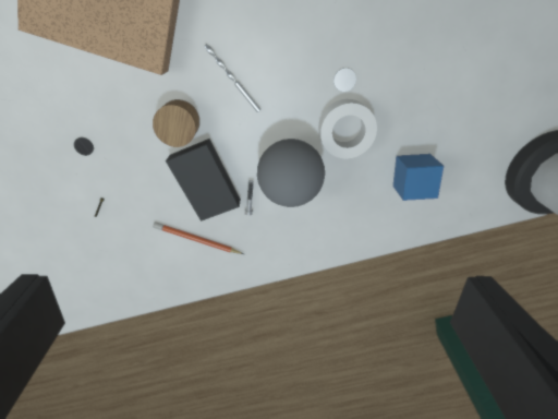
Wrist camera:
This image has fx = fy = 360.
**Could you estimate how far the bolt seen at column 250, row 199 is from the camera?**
~38.2 centimeters.

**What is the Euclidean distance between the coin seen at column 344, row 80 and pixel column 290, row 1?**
~8.2 centimeters.

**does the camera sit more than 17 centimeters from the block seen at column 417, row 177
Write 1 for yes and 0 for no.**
1

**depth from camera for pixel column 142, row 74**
~32.7 centimeters.

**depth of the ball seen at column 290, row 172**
~30.9 centimeters.

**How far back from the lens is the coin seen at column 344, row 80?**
~33.1 centimeters.

